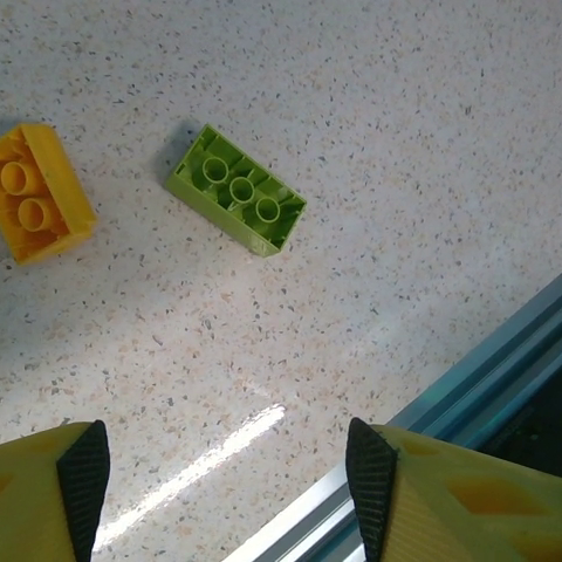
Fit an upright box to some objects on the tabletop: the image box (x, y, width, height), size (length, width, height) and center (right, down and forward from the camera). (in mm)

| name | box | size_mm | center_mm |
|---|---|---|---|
| green toy brick | [166, 125, 140, 131] | [63, 36, 24] | [-23, -42, 227] |

